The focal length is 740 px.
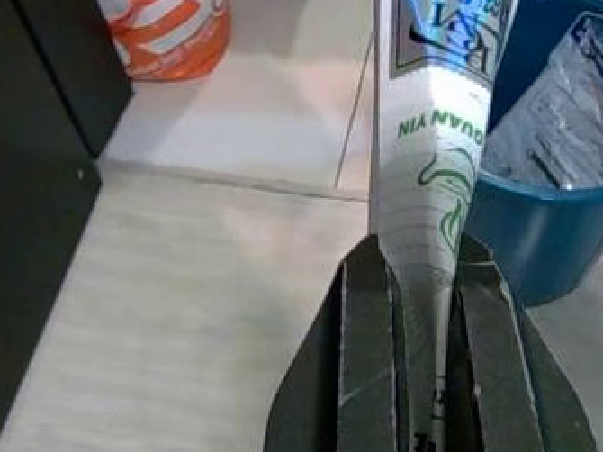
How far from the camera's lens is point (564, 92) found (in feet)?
2.72

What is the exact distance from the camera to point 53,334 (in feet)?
3.15

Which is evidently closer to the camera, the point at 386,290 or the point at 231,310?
the point at 386,290

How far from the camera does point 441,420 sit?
79mm

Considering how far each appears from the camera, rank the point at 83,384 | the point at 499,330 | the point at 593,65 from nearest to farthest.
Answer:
the point at 499,330 < the point at 593,65 < the point at 83,384

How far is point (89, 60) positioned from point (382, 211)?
0.99 metres

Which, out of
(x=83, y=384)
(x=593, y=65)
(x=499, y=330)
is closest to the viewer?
(x=499, y=330)

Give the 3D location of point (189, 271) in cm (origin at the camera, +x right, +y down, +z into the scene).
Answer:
(-14.6, 5.8, 99.1)

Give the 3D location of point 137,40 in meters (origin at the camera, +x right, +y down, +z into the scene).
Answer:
(-0.241, -0.274, 1.088)

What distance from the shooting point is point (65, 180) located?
982mm

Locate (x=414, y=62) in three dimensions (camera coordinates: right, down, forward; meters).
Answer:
(0.017, -0.025, 0.109)

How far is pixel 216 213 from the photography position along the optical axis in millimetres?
1040

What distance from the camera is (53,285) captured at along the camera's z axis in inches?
38.53

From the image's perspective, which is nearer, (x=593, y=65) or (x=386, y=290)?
(x=386, y=290)

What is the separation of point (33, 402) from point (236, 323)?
9.98 inches

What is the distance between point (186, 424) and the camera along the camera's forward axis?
0.88 metres

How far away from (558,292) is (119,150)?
0.66 metres

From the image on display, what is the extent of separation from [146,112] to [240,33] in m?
0.22

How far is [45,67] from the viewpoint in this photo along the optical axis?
0.91 meters

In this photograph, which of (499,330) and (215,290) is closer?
(499,330)

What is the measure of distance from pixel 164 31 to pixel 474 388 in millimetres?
1078

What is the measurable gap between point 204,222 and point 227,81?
10.76 inches

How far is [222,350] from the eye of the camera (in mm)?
922
